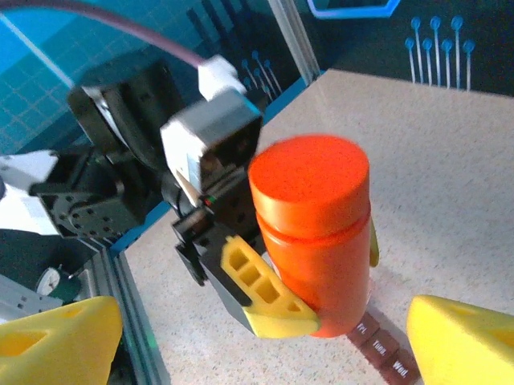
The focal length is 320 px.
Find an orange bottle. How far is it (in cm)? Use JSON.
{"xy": [309, 180], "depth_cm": 12.5}
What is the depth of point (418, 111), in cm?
58.6
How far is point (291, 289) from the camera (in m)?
0.16
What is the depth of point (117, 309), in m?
0.09
